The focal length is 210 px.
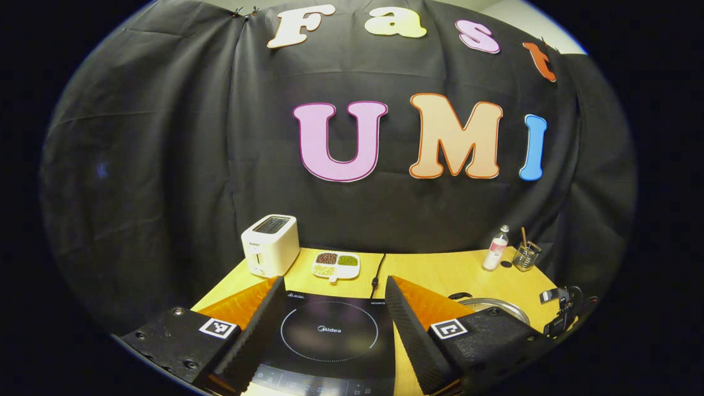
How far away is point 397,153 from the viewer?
609 millimetres

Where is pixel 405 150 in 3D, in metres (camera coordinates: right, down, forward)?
(0.169, -0.168, 0.603)

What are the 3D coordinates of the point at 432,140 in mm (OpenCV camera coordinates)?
(254, -200, 567)

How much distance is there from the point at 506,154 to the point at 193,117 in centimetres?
115.5

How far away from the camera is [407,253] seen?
712 mm

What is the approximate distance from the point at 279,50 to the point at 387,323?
1.041 metres

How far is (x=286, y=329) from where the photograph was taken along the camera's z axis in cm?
32.2

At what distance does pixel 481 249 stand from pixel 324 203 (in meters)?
0.656

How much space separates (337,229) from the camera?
71.6 centimetres

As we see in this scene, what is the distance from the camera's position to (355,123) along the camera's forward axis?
0.601m

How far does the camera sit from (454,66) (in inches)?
18.87

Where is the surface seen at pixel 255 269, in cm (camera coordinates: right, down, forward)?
(-27.5, 23.8, 50.3)

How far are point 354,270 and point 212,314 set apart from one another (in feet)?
1.852

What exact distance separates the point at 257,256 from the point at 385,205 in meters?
0.439

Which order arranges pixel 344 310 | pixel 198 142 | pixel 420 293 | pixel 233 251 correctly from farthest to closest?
pixel 233 251 → pixel 198 142 → pixel 344 310 → pixel 420 293

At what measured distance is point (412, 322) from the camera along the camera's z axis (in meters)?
0.082

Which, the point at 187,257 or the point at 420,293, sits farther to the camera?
the point at 187,257

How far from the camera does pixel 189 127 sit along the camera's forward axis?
517 mm

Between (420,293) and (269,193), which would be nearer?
(420,293)

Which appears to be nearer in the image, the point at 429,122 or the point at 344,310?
the point at 344,310

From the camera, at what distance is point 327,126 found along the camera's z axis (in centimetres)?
61.4

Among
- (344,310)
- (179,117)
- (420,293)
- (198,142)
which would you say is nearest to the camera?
(420,293)

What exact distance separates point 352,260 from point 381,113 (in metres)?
0.548
